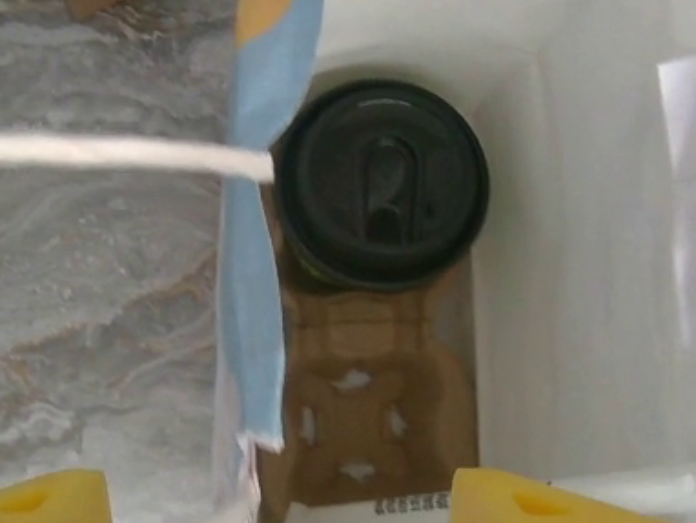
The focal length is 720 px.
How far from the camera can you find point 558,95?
265mm

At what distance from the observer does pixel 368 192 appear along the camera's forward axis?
0.280 meters

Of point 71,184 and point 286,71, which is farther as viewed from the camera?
point 71,184

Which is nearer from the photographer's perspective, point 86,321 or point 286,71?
point 286,71

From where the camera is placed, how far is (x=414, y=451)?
0.391 meters

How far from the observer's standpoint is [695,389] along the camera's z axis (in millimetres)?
197

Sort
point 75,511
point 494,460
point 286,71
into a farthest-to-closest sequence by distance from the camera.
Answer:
point 494,460 → point 286,71 → point 75,511

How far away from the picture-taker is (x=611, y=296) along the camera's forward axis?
0.241 m

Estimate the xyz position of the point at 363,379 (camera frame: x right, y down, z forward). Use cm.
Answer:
(0.7, 6.2, 38.4)

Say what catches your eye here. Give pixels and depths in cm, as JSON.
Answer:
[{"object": "takeout coffee", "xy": [383, 183], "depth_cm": 28.1}, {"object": "brown cardboard carrier", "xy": [379, 430], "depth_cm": 38.9}, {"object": "paper bag", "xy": [625, 166], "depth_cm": 22.6}]

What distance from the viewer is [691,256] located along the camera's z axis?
7.72 inches

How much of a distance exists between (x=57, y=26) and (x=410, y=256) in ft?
0.879

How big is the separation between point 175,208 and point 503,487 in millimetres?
339

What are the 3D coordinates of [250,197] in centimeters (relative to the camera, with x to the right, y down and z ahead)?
(-1.9, -1.2, 13.8)

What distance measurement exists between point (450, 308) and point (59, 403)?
21.8 centimetres

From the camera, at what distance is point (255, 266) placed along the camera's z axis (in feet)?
0.459

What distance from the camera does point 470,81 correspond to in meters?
0.306

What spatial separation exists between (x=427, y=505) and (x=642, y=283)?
8.43 inches
